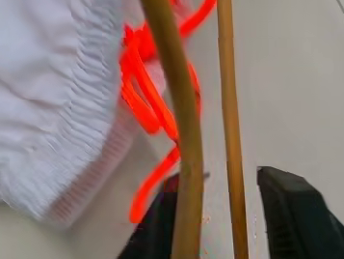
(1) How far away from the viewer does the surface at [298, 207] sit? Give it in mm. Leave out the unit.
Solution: 70
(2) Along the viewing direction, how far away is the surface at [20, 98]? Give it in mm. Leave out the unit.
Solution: 169
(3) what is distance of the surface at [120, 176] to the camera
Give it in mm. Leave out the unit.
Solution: 186
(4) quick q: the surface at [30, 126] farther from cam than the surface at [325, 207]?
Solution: yes
